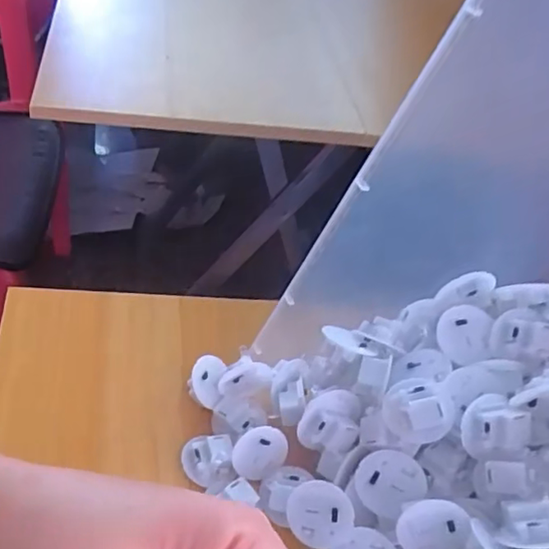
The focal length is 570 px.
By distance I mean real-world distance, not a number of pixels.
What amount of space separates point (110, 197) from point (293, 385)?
976 millimetres

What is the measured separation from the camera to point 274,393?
33.9cm

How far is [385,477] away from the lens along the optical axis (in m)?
0.30

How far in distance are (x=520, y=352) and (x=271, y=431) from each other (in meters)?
0.14

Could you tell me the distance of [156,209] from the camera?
115.7 cm

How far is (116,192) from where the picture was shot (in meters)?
1.23

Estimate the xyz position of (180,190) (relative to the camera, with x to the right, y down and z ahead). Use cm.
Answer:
(-20.1, -16.6, 117.7)

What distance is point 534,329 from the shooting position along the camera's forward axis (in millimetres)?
337

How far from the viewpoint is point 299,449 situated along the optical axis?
327 millimetres

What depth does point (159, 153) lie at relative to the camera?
1307mm

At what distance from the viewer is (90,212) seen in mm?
1172

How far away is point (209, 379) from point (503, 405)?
0.501 ft

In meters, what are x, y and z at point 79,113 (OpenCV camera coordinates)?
(-0.174, -0.139, 0.495)

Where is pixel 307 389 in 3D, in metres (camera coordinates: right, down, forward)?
(0.017, 0.070, 0.345)

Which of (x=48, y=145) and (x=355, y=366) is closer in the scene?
(x=355, y=366)

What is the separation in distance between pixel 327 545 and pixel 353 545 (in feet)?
0.04

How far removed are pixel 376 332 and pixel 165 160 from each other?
98.4 cm

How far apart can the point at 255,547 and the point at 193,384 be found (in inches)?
7.49

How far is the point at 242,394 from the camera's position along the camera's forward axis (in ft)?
1.11
